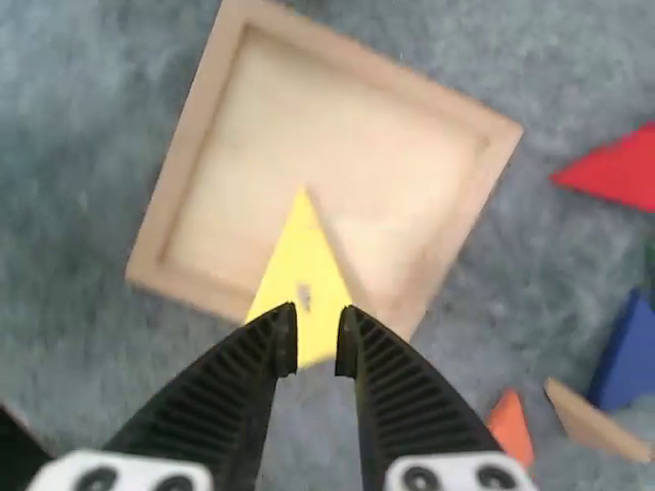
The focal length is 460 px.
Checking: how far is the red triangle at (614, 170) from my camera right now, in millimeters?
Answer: approximately 186 mm
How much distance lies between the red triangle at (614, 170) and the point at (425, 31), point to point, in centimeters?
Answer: approximately 9.4 cm
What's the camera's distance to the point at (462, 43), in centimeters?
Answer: approximately 17.9 cm
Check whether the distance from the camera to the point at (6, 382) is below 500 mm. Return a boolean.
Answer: true
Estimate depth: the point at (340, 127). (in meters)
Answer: approximately 0.181 m
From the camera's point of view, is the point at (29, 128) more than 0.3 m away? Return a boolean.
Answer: false
